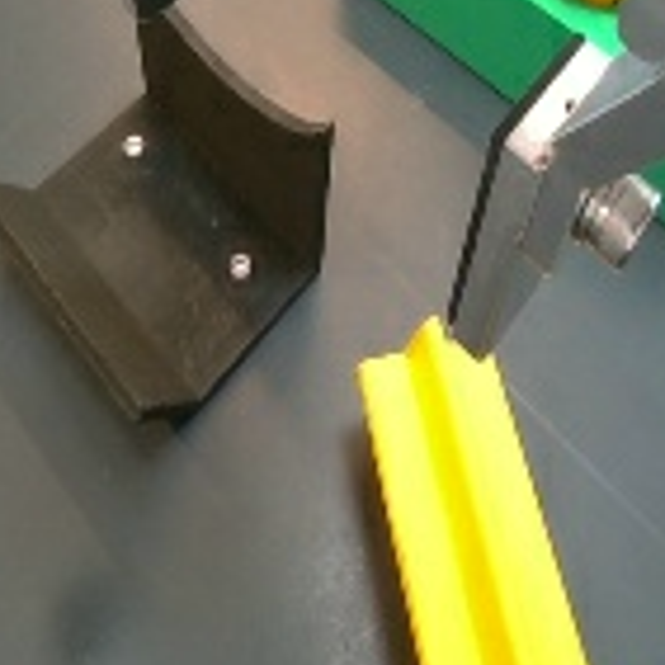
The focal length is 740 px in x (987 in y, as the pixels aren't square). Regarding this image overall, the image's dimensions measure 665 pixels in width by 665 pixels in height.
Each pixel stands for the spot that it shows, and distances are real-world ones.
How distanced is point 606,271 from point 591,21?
0.09 meters

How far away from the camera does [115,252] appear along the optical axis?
33.0 cm

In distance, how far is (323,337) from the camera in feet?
1.08

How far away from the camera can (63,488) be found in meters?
0.29

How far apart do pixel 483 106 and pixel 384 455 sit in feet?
0.60

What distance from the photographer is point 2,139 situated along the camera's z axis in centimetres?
35.9

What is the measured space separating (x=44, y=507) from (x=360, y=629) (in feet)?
0.42

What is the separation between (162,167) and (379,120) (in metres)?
0.11

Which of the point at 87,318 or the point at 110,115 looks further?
the point at 110,115

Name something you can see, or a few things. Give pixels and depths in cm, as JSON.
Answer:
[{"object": "black notched fixture", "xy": [176, 247], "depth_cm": 33.4}]

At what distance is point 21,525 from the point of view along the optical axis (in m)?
0.28

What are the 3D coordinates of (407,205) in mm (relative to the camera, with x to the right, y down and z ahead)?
(36, -47, 362)

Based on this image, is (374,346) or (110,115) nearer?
(374,346)

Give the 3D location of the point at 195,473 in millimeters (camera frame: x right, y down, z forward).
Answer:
(-56, 43, 300)

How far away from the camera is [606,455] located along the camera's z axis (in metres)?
0.32

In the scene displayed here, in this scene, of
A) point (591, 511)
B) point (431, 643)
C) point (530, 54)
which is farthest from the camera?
point (530, 54)

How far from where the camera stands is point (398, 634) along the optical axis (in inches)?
11.12

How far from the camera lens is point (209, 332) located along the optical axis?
318 mm
